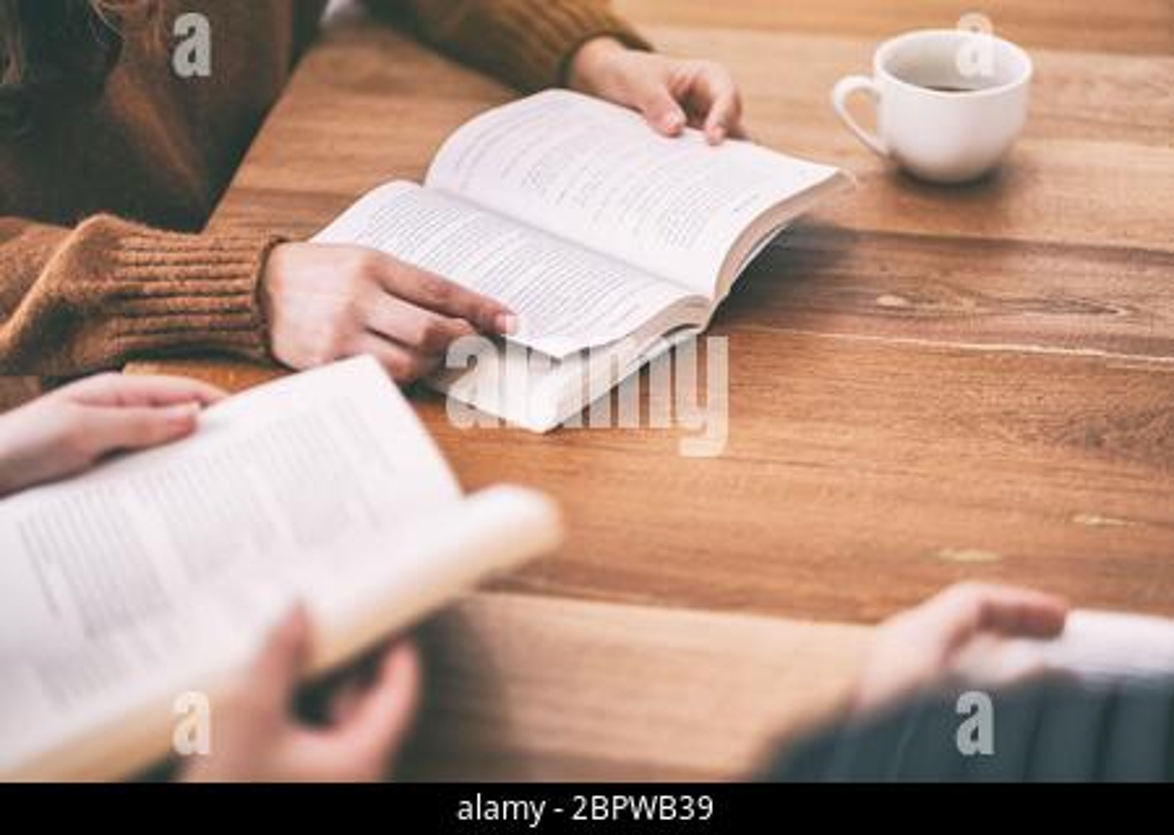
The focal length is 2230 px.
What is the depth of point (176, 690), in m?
0.881
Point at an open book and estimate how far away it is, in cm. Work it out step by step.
Pixel: (583, 238)
Edge pixels: (316, 238), (849, 181)
Apparent size = sqrt((849 - 316)**2 + (238 - 181)**2) = 536 px
True size ~ 27.2 cm
Depth = focal length * true size / apparent size = 2230 * 27.2 / 536 = 113.2 cm
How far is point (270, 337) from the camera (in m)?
1.086
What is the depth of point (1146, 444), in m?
1.044
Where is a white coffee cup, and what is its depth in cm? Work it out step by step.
Pixel: (943, 103)
Edge pixels: (836, 110), (1029, 90)
Apparent size = sqrt((1029 - 836)**2 + (110 - 90)**2) = 194 px
True size ~ 10.3 cm
Depth = focal length * true size / apparent size = 2230 * 10.3 / 194 = 118.4 cm
